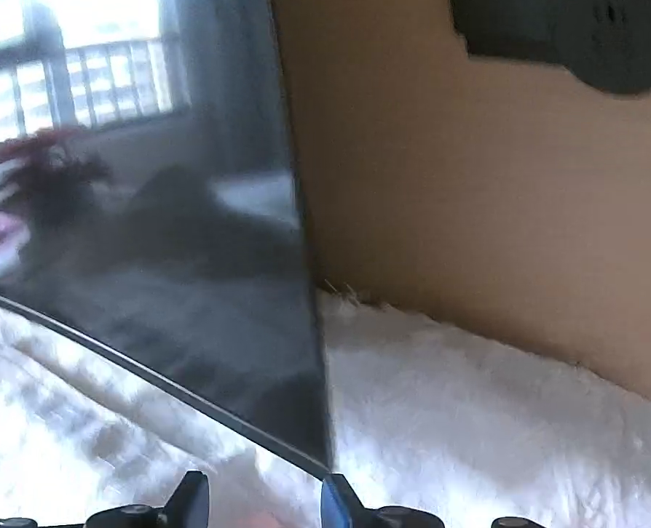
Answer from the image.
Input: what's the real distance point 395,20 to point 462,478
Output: 10.6 inches
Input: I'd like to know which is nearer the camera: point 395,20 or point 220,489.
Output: Point 395,20
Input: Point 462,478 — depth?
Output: 12.2 inches
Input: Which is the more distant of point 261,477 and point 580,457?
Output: Point 261,477
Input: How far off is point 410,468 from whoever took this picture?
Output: 13.0 inches
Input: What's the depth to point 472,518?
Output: 11.8 inches
